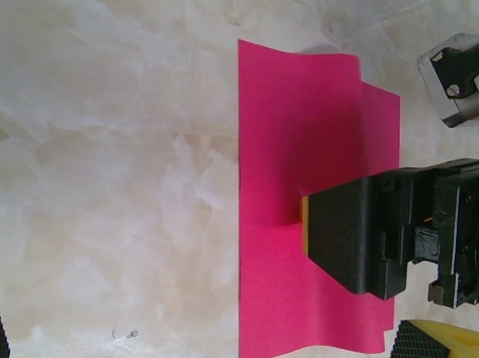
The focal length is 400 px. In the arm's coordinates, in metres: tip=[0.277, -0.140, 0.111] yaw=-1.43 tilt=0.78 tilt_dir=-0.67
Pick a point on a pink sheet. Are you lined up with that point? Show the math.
Pink sheet: pixel (318, 128)
Going straight down, the gripper lands at: (67, 279)
Offset right in the picture ≈ 0.165 m
Offset up in the picture ≈ 0.087 m
Picture right, in the arm's axes = (cos(yaw), sin(yaw)) = (cos(-1.43), sin(-1.43)) = (0.140, -0.990)
Picture up, in the arm's axes = (-sin(yaw), cos(yaw)) = (0.990, 0.140)
Move = offset right * picture right + offset up * picture up = 0.165 * (0.140, -0.990) + 0.087 * (0.990, 0.140) = (0.109, -0.151) m
Goal = tip + move = (0.277, -0.140) + (0.109, -0.151) = (0.386, -0.291) m
Length of the move = sqrt(0.109^2 + (-0.151)^2) = 0.186 m
Lined up (within 0.02 m)? 0.186 >= 0.02, so no
